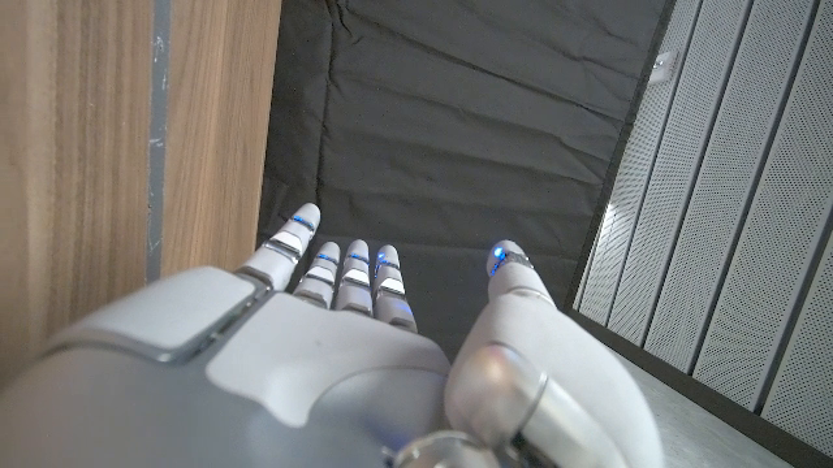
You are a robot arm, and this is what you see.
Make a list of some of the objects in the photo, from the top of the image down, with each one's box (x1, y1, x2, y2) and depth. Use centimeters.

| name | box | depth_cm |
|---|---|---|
| perforated metal panel | [644, 0, 813, 372] | 114.9 |
| perforated metal panel | [608, 0, 750, 344] | 123.4 |
| perforated metal panel | [577, 0, 700, 325] | 155.7 |
| black fabric sheet | [259, 0, 665, 356] | 63.8 |
| brown wooden panel | [163, 0, 280, 274] | 28.9 |

